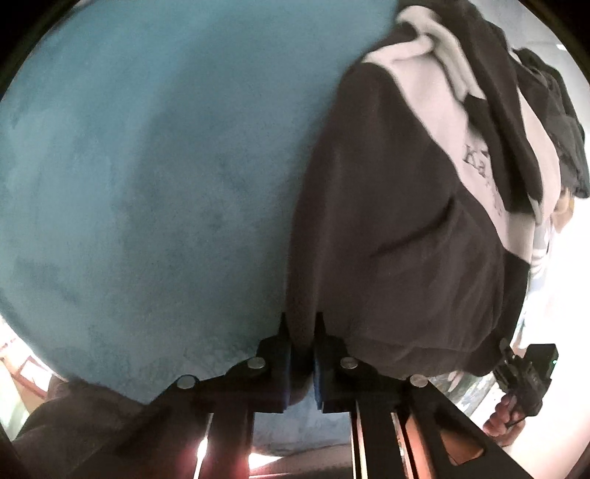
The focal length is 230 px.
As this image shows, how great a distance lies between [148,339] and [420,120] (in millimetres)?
311

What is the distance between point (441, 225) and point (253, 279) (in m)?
0.174

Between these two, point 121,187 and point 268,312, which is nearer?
point 121,187

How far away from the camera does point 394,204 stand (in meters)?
0.167

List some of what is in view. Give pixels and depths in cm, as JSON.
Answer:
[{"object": "teal bedspread", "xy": [147, 166], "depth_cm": 12.0}]

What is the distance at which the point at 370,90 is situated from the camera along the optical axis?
5.66 inches

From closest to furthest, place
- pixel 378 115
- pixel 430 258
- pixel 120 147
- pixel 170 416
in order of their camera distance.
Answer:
1. pixel 170 416
2. pixel 120 147
3. pixel 378 115
4. pixel 430 258

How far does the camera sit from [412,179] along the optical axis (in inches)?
6.60

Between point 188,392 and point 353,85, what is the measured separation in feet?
0.729

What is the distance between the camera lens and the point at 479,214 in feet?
0.699

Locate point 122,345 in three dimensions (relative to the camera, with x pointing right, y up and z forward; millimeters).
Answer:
(-151, -75, 141)

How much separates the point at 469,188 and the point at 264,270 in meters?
0.256

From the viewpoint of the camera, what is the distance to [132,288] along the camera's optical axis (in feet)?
0.448

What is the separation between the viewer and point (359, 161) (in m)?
0.153

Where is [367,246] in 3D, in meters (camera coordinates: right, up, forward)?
(0.052, 0.009, 0.167)

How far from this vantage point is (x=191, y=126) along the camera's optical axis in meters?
0.124

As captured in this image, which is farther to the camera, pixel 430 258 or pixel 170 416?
pixel 430 258

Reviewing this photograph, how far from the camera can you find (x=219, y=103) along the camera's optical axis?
0.411ft
